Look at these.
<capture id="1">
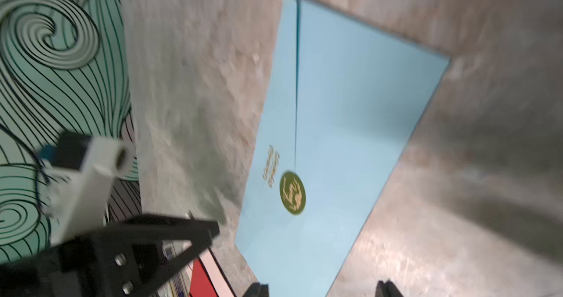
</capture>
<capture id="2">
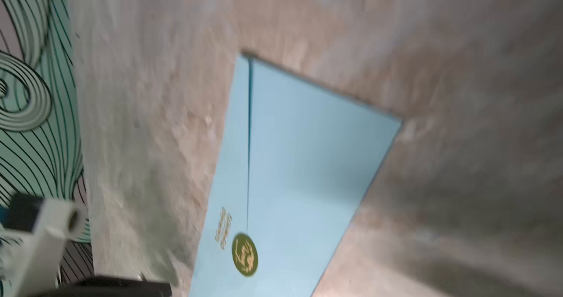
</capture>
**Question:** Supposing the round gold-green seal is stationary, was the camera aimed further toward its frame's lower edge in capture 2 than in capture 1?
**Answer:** no

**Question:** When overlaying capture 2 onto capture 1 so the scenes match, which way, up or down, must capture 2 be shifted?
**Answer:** up

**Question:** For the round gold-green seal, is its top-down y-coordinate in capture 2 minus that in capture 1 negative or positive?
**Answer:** positive

